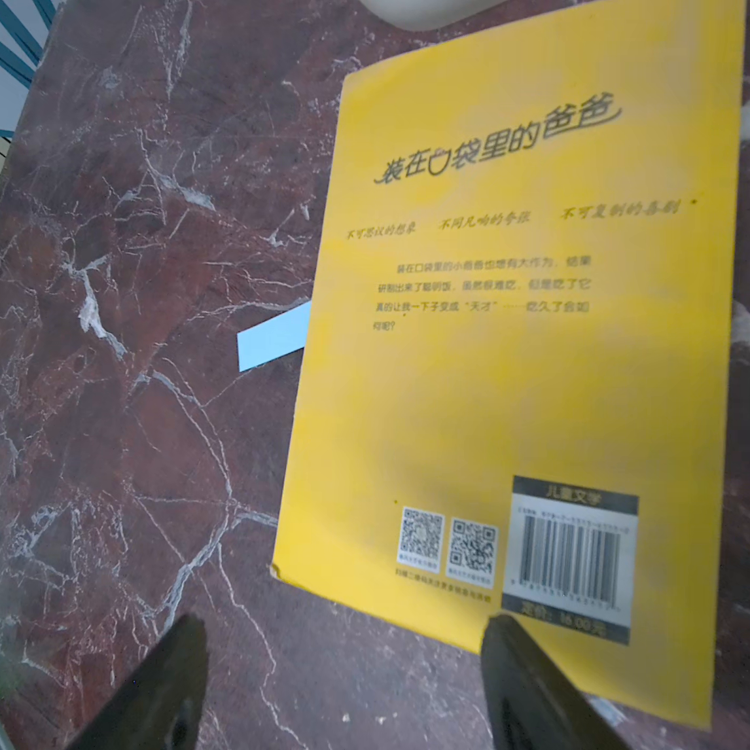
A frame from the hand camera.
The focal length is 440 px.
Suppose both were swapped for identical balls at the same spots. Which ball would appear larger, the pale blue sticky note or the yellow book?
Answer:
the yellow book
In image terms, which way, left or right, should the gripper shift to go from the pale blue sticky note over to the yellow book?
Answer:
right
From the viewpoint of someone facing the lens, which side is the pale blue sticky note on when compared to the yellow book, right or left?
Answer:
right
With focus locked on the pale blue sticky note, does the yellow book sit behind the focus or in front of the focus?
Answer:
in front of the focus
